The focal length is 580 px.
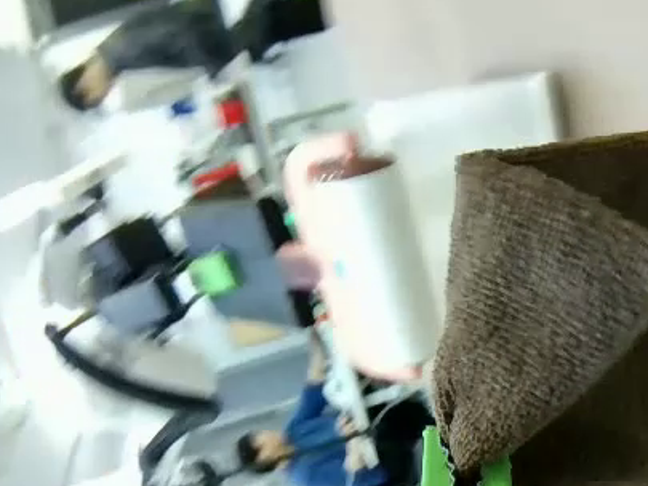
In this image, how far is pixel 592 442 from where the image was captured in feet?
0.420

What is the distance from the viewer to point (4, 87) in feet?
13.795

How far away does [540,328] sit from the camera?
106 millimetres

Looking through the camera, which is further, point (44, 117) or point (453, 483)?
point (44, 117)

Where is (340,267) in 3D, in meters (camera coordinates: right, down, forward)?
(0.007, 0.011, 0.270)

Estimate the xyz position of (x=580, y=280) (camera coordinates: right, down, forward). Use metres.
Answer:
(0.048, 0.007, 0.103)

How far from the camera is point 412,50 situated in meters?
0.512

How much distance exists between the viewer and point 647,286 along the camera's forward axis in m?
0.098

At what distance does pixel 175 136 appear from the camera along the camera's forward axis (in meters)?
5.623

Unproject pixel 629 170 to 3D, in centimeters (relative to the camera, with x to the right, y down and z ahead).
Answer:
(7.2, -1.9, 12.6)

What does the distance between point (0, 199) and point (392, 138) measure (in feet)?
12.994

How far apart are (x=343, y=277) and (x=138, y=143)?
18.666 ft

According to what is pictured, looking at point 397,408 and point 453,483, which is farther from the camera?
point 397,408

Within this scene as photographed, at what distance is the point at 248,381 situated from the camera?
17.941ft

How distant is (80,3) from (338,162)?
5.984m

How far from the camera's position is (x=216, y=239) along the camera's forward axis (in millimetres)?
345

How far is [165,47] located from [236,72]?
408mm

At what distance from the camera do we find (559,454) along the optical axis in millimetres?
127

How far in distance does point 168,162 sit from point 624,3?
5.682 meters

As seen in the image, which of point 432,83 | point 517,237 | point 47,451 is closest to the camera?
point 517,237

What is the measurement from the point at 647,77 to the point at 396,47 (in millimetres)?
337

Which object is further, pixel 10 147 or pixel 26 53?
pixel 26 53

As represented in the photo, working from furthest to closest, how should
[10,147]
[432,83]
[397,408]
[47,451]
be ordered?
1. [10,147]
2. [47,451]
3. [397,408]
4. [432,83]
